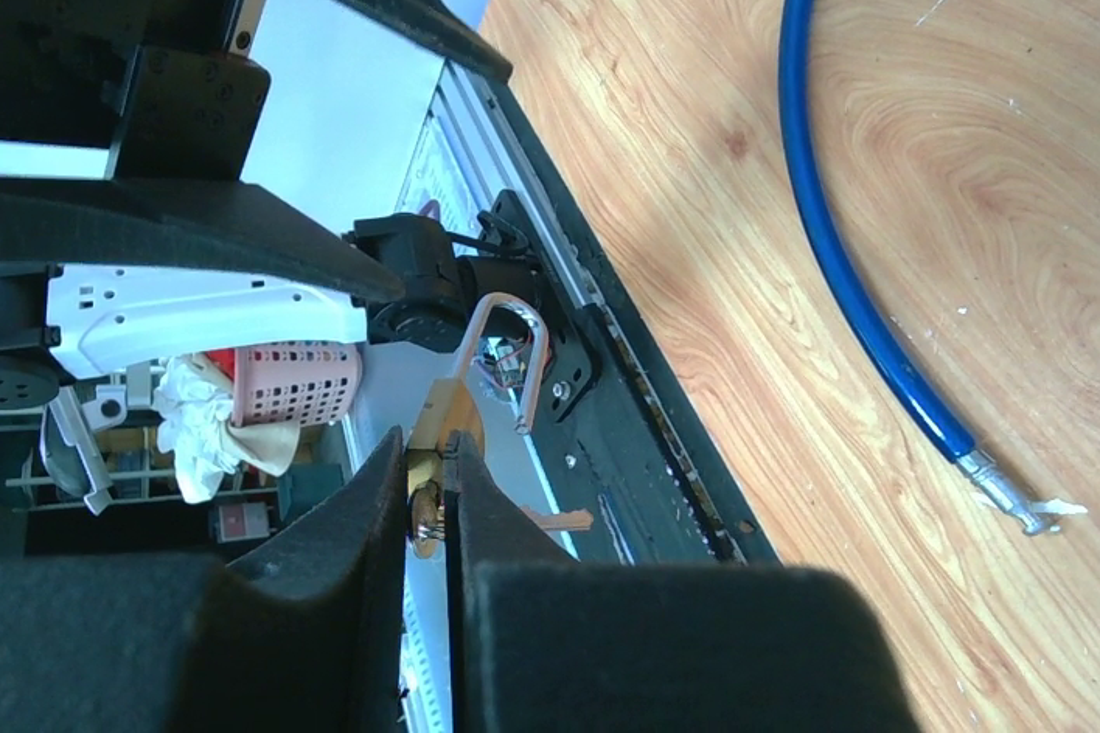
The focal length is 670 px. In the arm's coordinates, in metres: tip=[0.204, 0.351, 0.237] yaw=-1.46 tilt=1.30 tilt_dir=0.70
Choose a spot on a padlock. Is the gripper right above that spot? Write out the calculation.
Padlock: pixel (449, 413)
Spot straight below the gripper: (988, 424)
Offset right in the picture ≈ -0.003 m
Offset up in the picture ≈ 0.006 m
Picture right, in the arm's axes = (cos(yaw), sin(yaw)) = (cos(-1.46), sin(-1.46)) = (0.111, -0.994)
Picture up, in the arm's axes = (-sin(yaw), cos(yaw)) = (0.994, 0.111)
Move = offset right * picture right + offset up * picture up = -0.003 * (0.111, -0.994) + 0.006 * (0.994, 0.111) = (0.006, 0.004) m
Goal = tip + move = (0.204, 0.351) + (0.006, 0.004) = (0.210, 0.355) m
Distance to move = sqrt(0.006^2 + 0.004^2) = 0.007 m
Lined up (within 0.02 m)? 0.007 < 0.02, so yes
